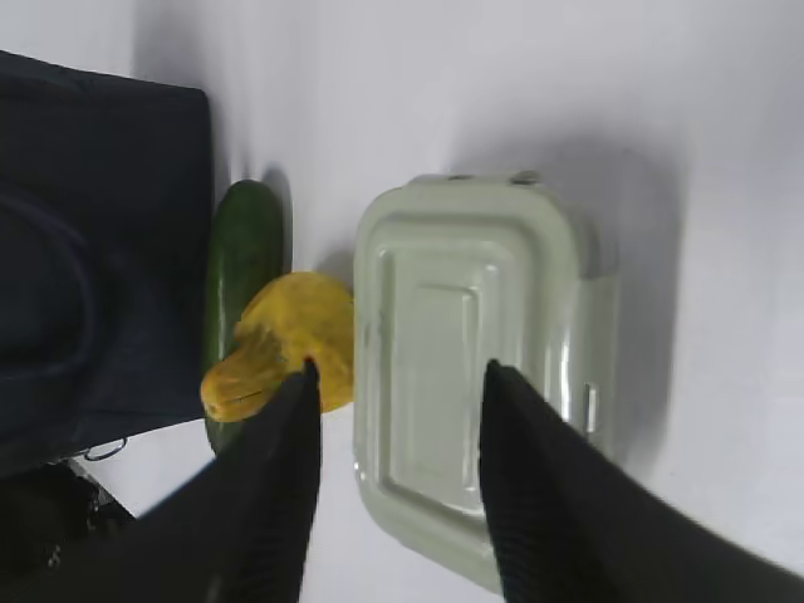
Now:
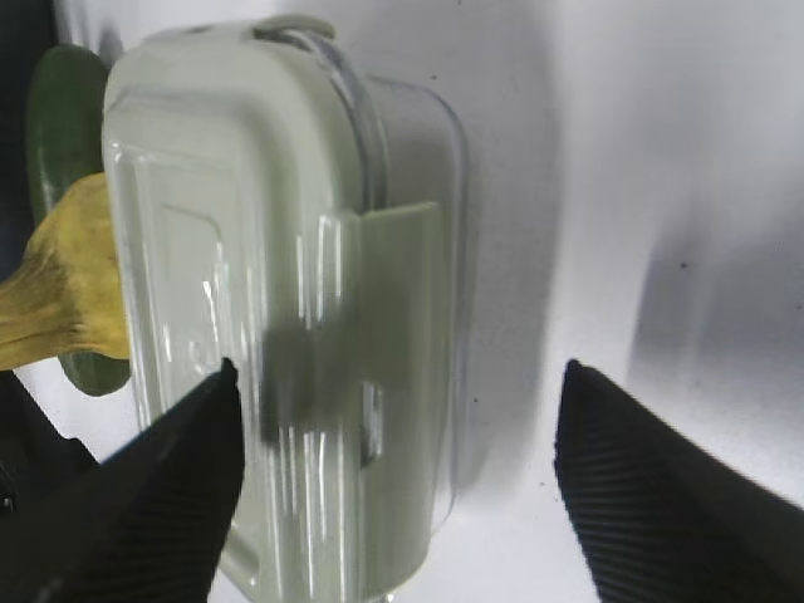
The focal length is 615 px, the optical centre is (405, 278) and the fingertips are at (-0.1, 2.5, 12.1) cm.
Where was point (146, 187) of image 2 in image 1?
[404, 273]
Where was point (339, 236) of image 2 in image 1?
[579, 293]
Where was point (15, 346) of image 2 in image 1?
[243, 401]
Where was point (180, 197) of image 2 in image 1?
[440, 278]
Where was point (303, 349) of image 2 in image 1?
[551, 364]
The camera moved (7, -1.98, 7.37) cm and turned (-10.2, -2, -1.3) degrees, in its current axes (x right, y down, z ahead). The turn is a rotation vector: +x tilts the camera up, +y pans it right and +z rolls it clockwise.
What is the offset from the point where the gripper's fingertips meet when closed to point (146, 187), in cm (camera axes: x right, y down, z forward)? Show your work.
Match in image 1: (404, 273)
Lens distortion: small
With the camera's turn undone = (404, 273) rotated by (10.2, 2, 1.3) degrees = (427, 162)
Disparity in x = 427 - 146 = 281 px
Pixels from centre = 427 - 405 = 22 px
Depth = (focal length · move right - pixels from centre · move ahead) / disparity = (615 · 7 - 22 · 7.37) / 281 = (4305 - 162.14) / 281 = 4142.86 / 281 = 14.7 cm
Right of the camera = (x - centre x) · depth / focal length = (146 - 405) · 14.7 / 615 = -6.2 cm
Down from the camera = (y - centre y) · depth / focal length = (187 - 278) · 14.7 / 615 = -2.2 cm
From the fingertips = (right, down, depth) - fingertips = (-6.2, -2.2, 14.7) - (-0.1, 2.5, 12.1) = (-6.1, -4.7, 2.6) cm
Would the fingertips close on that exact spot? no
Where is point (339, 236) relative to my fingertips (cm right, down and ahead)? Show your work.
Match in image 1: (579, 293)
Lens distortion: small
With the camera's turn undone = (579, 293) rotated by (10.2, 2, 1.3) degrees = (605, 187)
Disparity in x = 605 - 339 = 266 px
Pixels from centre = 605 - 405 = 200 px
Depth = (focal length · move right - pixels from centre · move ahead) / disparity = (615 · 7 - 200 · 7.37) / 266 = (4305 - 1474) / 266 = 2831 / 266 = 10.6 cm
Right of the camera = (x - centre x) · depth / focal length = (339 - 405) · 10.6 / 615 = -1.1 cm
Down from the camera = (y - centre y) · depth / focal length = (236 - 278) · 10.6 / 615 = -0.7 cm
From the fingertips = (right, down, depth) - fingertips = (-1.1, -0.7, 10.6) - (-0.1, 2.5, 12.1) = (-1.0, -3.2, -1.5) cm
Would the fingertips close on that exact spot? no
